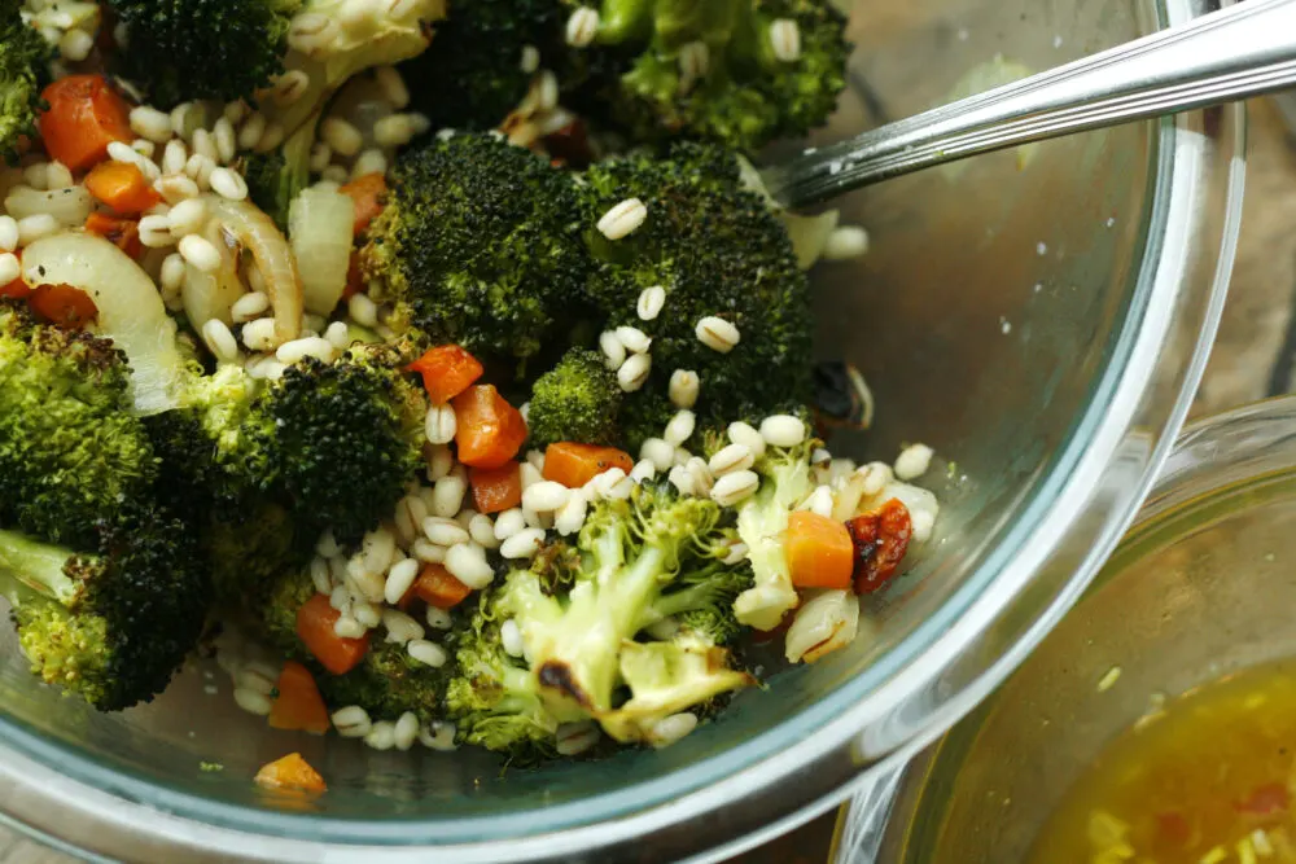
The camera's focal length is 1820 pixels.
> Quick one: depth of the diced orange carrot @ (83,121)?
Somewhere near 34.0 cm.
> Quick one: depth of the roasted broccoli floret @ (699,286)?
Somewhere near 35.1 cm.
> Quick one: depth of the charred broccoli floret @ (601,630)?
Somewhere near 31.9 cm.
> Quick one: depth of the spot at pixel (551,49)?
Somewhere near 38.1 cm.
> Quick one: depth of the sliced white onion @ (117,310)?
Somewhere near 32.9 cm.
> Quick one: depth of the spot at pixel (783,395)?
Somewhere near 36.6 cm.
